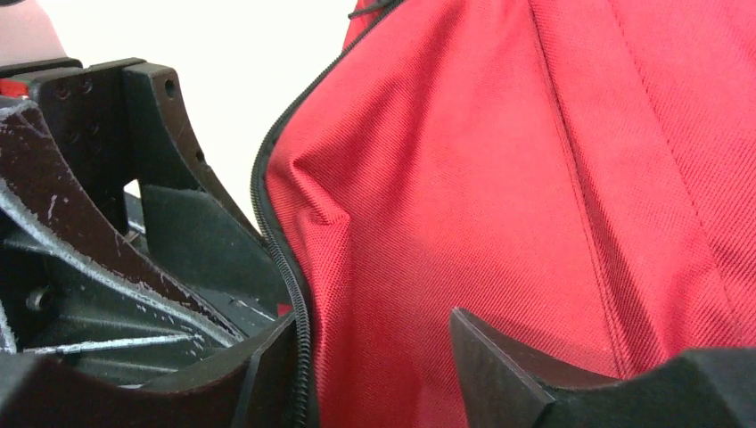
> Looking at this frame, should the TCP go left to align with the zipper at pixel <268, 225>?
Yes.
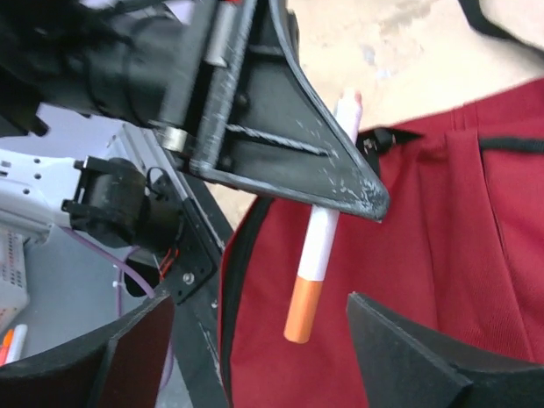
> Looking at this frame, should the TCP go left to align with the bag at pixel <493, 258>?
No.
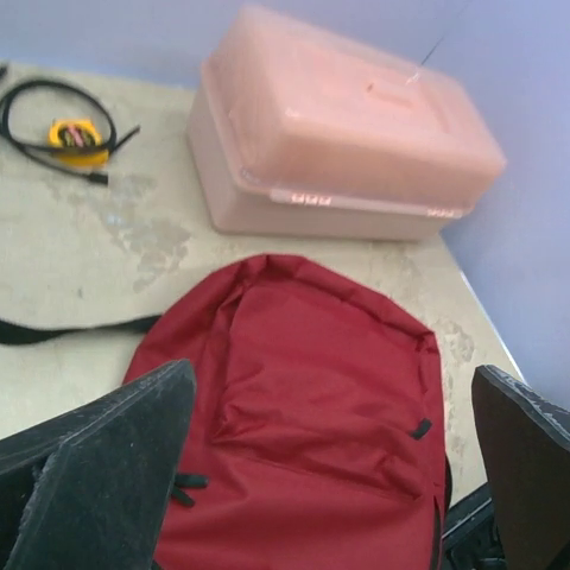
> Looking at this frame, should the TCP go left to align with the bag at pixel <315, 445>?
Yes.
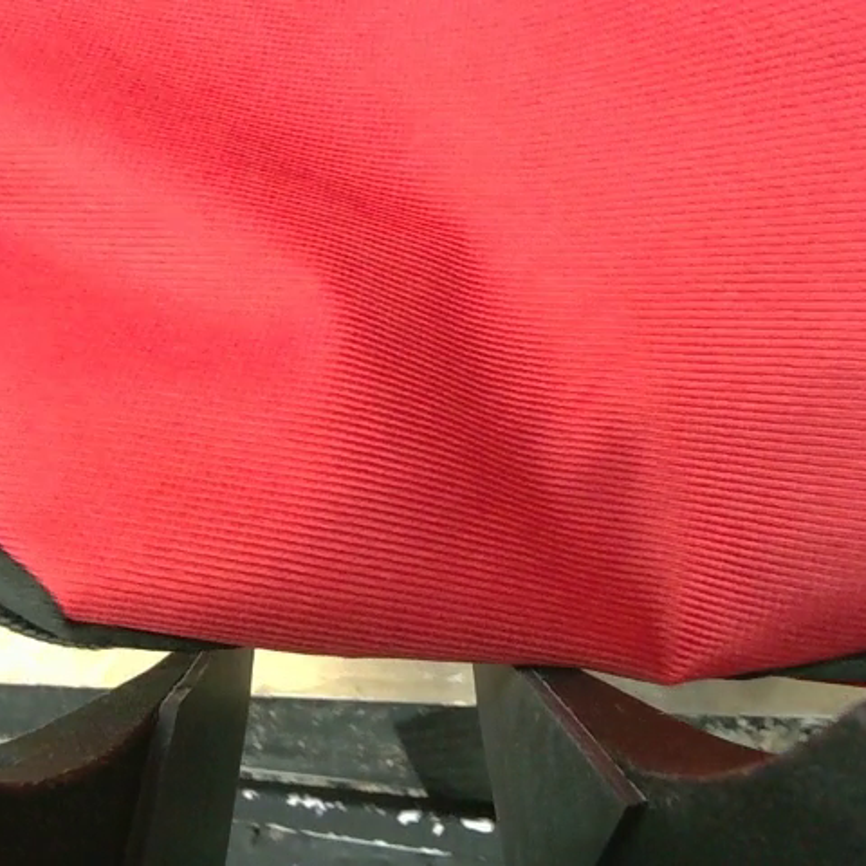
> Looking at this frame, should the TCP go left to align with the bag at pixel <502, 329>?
No.
